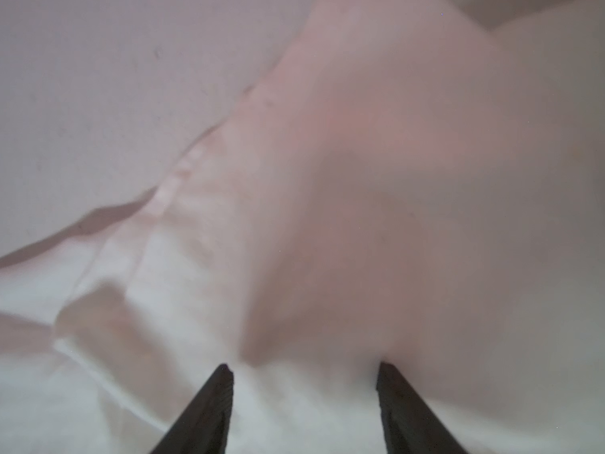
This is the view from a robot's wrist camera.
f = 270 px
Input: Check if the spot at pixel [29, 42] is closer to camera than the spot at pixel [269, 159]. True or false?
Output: False.
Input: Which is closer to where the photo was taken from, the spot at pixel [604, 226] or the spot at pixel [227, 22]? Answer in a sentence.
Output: Comparing how far the spot at pixel [604, 226] and the spot at pixel [227, 22] are from the camera, the nearer is the spot at pixel [604, 226].
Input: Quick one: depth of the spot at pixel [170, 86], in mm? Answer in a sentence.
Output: From the viewpoint of this photo, the spot at pixel [170, 86] is 115 mm away.
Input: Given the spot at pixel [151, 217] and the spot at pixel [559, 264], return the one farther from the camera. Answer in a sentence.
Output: In terms of distance to the camera, between the spot at pixel [151, 217] and the spot at pixel [559, 264] the larger belongs to the spot at pixel [151, 217].
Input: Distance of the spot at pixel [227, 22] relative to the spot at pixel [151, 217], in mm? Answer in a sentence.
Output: The distance from the spot at pixel [151, 217] to the spot at pixel [227, 22] is 82 mm.
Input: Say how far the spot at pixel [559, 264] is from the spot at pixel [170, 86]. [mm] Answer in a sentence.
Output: Taking depth into account, the spot at pixel [559, 264] and the spot at pixel [170, 86] are 158 mm apart.
